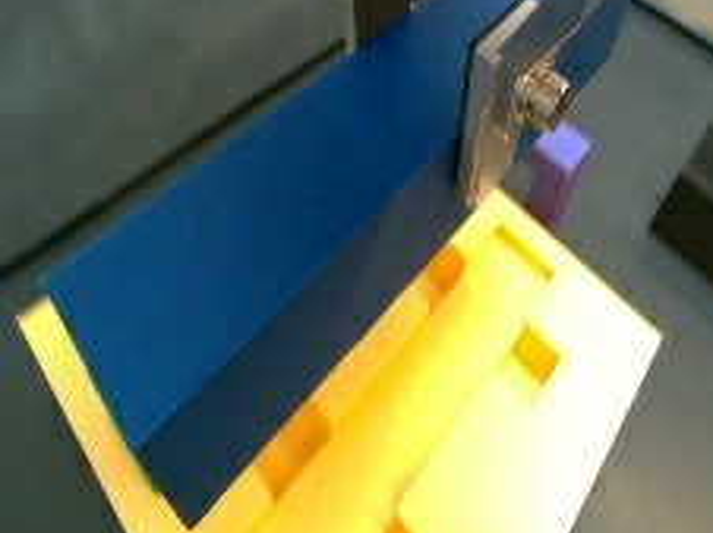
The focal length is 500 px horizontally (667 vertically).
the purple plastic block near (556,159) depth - 30.5 cm
